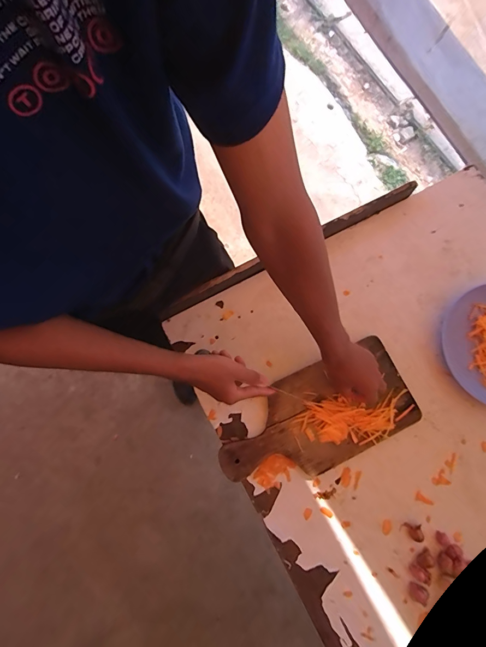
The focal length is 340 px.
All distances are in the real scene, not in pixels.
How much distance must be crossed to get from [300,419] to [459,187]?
0.57 m

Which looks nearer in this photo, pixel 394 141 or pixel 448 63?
pixel 448 63

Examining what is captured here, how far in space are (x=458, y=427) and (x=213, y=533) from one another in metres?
0.99

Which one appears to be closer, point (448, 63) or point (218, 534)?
point (448, 63)

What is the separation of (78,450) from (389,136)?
209.8 centimetres

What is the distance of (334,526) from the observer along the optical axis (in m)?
0.57

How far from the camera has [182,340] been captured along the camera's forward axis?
630mm

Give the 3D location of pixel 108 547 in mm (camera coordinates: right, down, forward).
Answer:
(-482, 807, 1232)

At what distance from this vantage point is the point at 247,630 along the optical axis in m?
1.26

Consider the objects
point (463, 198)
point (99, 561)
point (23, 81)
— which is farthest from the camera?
point (99, 561)

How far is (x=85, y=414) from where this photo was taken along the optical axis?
1.39 meters

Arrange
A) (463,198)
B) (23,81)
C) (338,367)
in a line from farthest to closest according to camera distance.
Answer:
(463,198), (338,367), (23,81)

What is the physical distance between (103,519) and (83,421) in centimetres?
36.4

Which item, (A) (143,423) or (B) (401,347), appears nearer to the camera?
(B) (401,347)

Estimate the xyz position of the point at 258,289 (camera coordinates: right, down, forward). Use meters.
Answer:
(0.029, -0.063, 0.639)

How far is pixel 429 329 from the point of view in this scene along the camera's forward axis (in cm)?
64.0

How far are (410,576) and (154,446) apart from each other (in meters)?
0.97

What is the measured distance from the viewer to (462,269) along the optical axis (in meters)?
0.66

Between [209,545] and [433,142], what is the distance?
2157mm

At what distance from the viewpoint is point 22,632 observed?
1240 mm

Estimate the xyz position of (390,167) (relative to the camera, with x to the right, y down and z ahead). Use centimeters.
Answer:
(71.2, -75.7, 165.8)

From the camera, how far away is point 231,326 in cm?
64.1

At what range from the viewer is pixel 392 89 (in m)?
1.85
